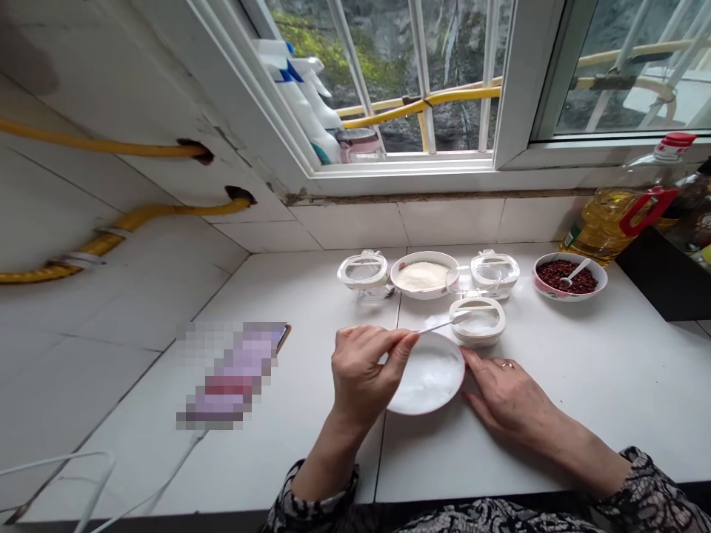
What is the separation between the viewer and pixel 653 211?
0.646 ft

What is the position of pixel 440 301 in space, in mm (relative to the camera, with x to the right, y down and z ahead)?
(145, 86, 400)

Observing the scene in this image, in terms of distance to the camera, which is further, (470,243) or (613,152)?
(470,243)

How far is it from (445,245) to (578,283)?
0.287m

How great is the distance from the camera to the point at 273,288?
0.570m

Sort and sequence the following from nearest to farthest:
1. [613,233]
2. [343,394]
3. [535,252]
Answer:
[343,394]
[613,233]
[535,252]

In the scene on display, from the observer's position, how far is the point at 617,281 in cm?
29.2

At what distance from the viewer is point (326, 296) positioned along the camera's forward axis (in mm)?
518

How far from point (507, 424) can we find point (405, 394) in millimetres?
126

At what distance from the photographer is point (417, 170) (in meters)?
0.400

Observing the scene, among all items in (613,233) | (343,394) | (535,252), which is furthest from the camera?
(535,252)

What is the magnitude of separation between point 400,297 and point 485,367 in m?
0.223

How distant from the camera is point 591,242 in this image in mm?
301

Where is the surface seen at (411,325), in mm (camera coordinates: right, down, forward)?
(87, 130, 387)

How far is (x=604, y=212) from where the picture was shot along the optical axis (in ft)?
0.823

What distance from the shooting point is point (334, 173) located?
47.1cm

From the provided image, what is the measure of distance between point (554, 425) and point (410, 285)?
0.992 ft

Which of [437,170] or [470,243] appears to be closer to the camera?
[437,170]

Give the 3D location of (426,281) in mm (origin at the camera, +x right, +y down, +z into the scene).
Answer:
(115, 34, 391)

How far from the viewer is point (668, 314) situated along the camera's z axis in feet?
0.711

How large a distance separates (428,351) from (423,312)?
8.5cm

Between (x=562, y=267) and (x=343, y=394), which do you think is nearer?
(x=343, y=394)

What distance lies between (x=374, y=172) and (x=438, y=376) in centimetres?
44.5
